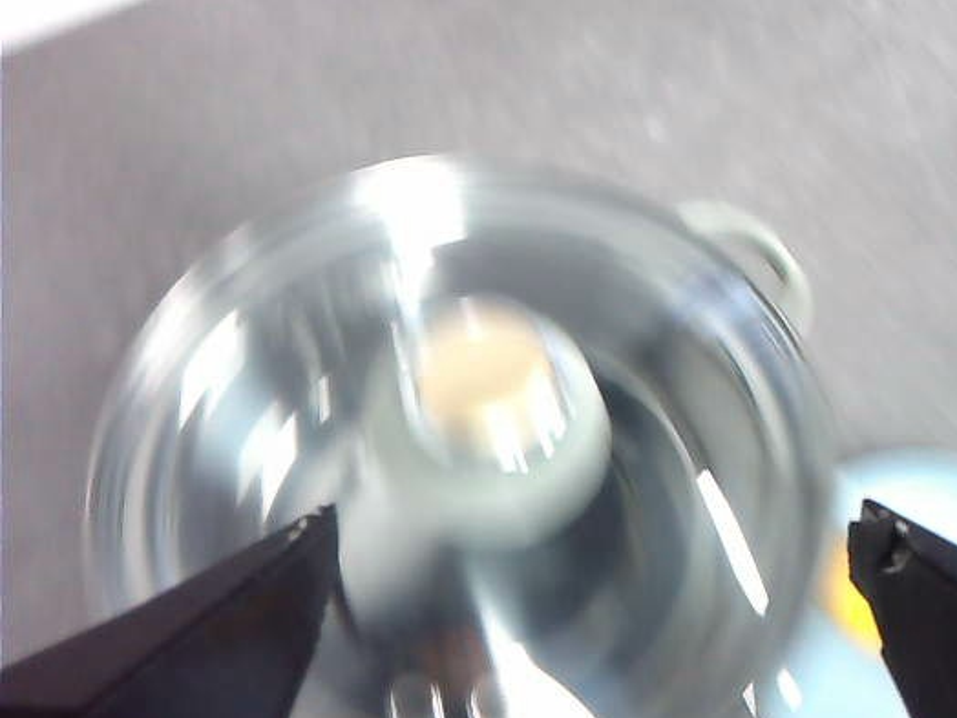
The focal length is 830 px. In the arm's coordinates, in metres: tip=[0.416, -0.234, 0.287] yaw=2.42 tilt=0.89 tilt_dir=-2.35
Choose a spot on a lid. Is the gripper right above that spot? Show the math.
Lid: pixel (554, 415)
Spot straight below the gripper: (564, 691)
Gap right in the picture ~ -0.006 m
Gap up in the picture ~ 0.063 m
Picture right, in the arm's axes = (cos(yaw), sin(yaw)) = (cos(2.42), sin(2.42)) = (-0.751, 0.661)
Picture up, in the arm's axes = (-sin(yaw), cos(yaw)) = (-0.661, -0.751)
Move = gap right * picture right + gap up * picture up = -0.006 * (-0.751, 0.661) + 0.063 * (-0.661, -0.751) = (-0.037, -0.051) m
New position = tip + move = (0.416, -0.234) + (-0.037, -0.051) = (0.379, -0.285) m
Distance to move = sqrt((-0.037)**2 + (-0.051)**2) = 0.063 m
Lined up (within 0.02 m)? 0.063 >= 0.02, so no
